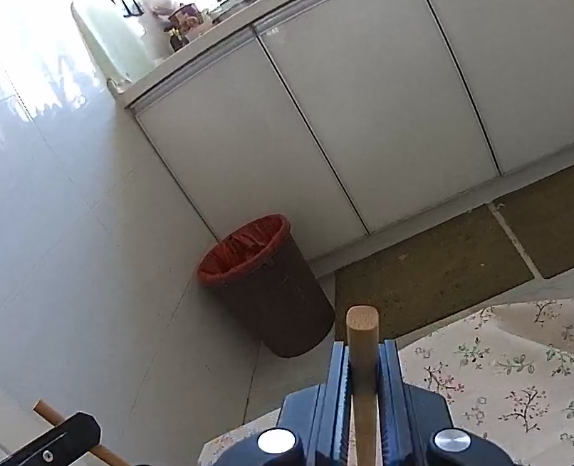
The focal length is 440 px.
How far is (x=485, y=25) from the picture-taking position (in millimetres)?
897

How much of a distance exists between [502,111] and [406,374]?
81.0cm

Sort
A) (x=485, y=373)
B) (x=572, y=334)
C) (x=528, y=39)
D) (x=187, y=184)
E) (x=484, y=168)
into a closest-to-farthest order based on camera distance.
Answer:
(x=485, y=373) → (x=572, y=334) → (x=528, y=39) → (x=484, y=168) → (x=187, y=184)

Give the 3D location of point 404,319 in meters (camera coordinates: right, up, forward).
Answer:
(0.269, -0.203, 0.982)

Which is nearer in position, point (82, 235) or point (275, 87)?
point (82, 235)

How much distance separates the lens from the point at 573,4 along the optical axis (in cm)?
81.8

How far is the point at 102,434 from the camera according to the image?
25.30 inches

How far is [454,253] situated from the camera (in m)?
1.067

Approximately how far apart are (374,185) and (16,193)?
2.829 feet

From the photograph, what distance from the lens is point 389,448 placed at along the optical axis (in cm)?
8.0

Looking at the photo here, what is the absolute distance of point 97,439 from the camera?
19.2cm

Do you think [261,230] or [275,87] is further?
[261,230]

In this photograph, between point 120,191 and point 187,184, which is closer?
point 120,191

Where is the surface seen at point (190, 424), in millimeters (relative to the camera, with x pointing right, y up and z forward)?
(-213, -390, 838)

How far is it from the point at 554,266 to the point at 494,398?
1.867ft

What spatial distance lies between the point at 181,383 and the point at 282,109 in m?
0.687

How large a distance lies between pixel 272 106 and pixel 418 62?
0.374 metres

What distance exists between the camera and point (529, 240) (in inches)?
36.88

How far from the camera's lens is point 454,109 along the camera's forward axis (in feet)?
3.331

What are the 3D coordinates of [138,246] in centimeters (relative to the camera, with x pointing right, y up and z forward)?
(-33.7, -2.8, 95.5)

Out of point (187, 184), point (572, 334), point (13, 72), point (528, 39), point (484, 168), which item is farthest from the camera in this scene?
point (187, 184)

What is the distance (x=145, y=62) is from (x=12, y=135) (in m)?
0.637

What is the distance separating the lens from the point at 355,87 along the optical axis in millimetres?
1023
